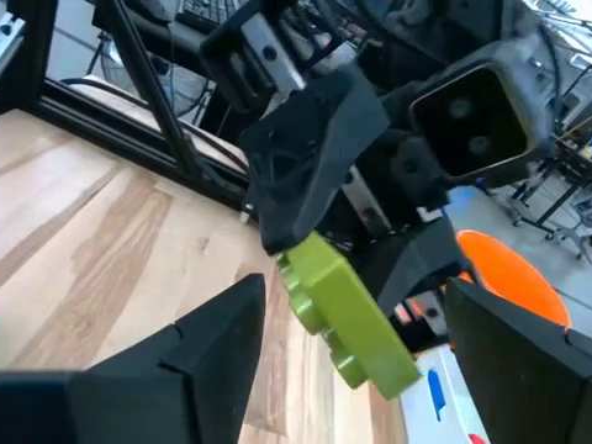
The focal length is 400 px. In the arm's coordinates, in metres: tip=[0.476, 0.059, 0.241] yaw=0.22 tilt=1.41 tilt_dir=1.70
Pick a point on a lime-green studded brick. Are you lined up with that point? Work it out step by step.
Lime-green studded brick: pixel (338, 313)
Where the gripper would land if lowered straight down: below the picture
Error right in the picture ~ -0.010 m
Error up in the picture ~ -0.019 m (measured parallel to the ground, though from here the point appears above the landing spot)
Picture right, in the arm's axes = (cos(yaw), sin(yaw)) = (cos(0.22), sin(0.22)) = (0.976, 0.218)
Picture up, in the arm's axes = (-sin(yaw), cos(yaw)) = (-0.218, 0.976)
Move = error right * picture right + error up * picture up = -0.010 * (0.976, 0.218) + (-0.019) * (-0.218, 0.976) = (-0.006, -0.021) m
New position = tip + move = (0.476, 0.059) + (-0.006, -0.021) = (0.470, 0.038) m
Distance to move = sqrt((-0.006)**2 + (-0.021)**2) = 0.022 m
Lined up (within 0.02 m)? 0.022 >= 0.02, so no
